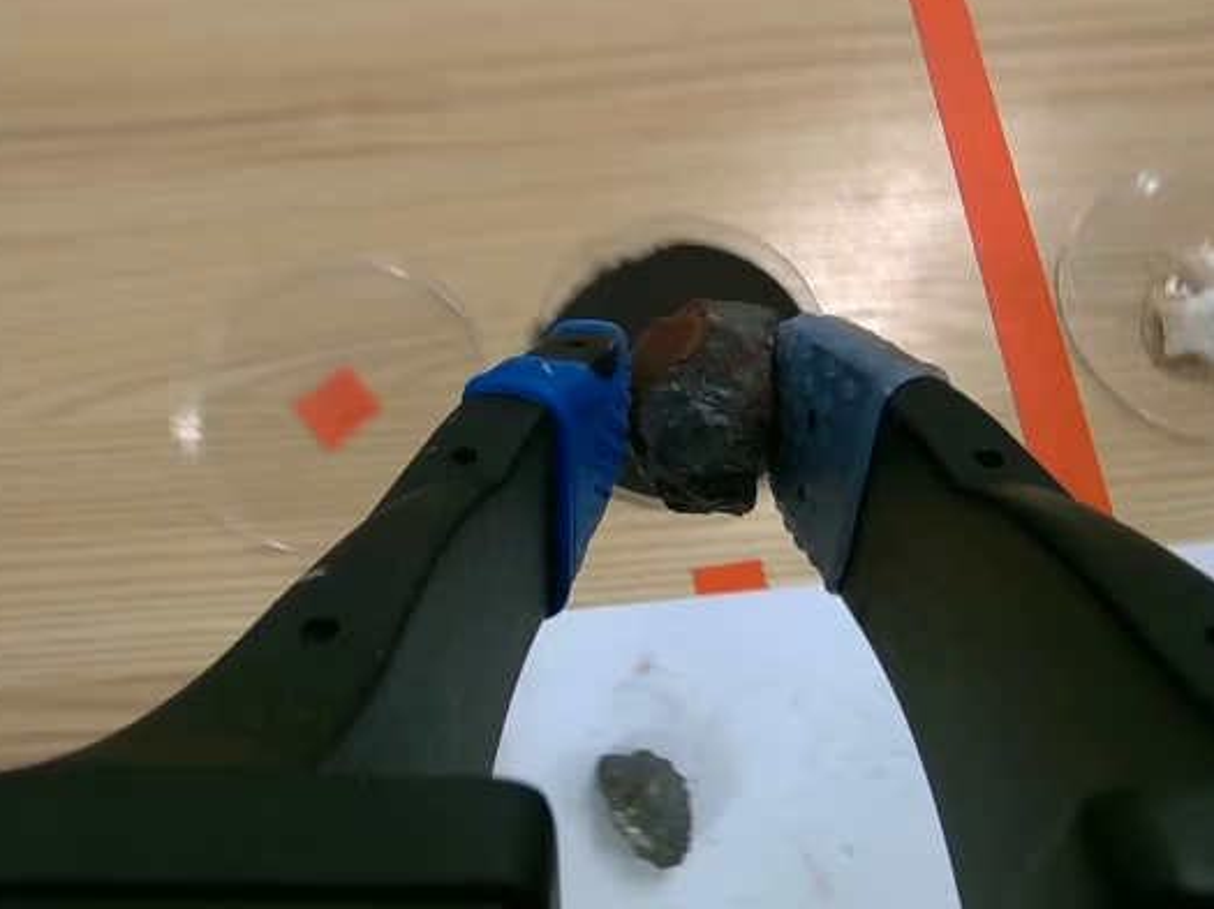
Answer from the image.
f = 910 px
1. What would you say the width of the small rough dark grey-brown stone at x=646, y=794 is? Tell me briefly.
1.9 cm wide.
